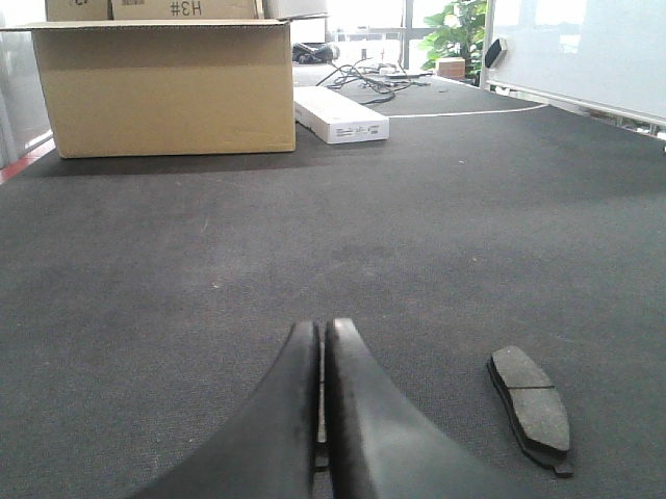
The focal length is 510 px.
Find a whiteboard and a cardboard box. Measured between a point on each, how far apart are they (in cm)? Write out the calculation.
Whiteboard: pixel (586, 52), depth ≈ 137.0 cm
Cardboard box: pixel (132, 87), depth ≈ 96.7 cm
Gap in the image plane ≈ 107.3 cm
Depth gap = 137.0 - 96.7 = 40.3 cm
Distance = √(gap in the image plane² + depth gap²) = √(107.3² + 40.3²) = 114.6 cm
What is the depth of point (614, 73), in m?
1.27
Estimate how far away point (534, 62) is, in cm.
161.3
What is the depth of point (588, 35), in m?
1.36
